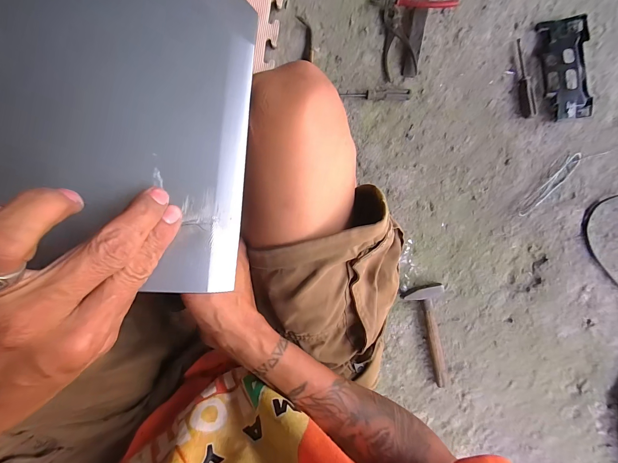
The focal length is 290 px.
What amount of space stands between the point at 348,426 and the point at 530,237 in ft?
2.014

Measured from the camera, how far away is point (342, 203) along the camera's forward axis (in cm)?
26.1

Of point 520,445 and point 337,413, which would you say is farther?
point 520,445

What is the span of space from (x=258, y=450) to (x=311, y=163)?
0.236 m

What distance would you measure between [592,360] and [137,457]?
881 mm

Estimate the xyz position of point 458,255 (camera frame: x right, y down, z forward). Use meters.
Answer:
(0.327, 0.053, 0.640)

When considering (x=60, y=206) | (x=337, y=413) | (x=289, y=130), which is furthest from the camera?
(x=337, y=413)

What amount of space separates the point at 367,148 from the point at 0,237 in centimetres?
59.4

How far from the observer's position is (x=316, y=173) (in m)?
0.234

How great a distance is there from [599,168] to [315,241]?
0.748 m

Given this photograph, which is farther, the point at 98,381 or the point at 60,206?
the point at 98,381

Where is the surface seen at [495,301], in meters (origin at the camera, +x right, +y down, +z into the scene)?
(0.413, 0.155, 0.646)

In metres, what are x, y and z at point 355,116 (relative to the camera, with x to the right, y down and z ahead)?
(0.099, -0.245, 0.621)

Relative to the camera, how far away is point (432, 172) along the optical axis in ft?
2.061

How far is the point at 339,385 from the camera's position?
0.268 meters

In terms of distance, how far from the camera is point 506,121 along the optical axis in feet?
2.057

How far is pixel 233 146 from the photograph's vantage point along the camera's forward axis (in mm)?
216

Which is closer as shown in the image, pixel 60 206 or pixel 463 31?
pixel 60 206

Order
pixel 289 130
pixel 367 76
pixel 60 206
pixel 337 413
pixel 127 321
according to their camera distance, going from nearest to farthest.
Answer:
1. pixel 60 206
2. pixel 289 130
3. pixel 337 413
4. pixel 127 321
5. pixel 367 76

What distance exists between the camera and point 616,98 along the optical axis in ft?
2.035

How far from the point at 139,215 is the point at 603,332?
0.914 m

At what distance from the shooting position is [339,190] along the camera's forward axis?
0.831 ft

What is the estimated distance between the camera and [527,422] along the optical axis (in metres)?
0.660
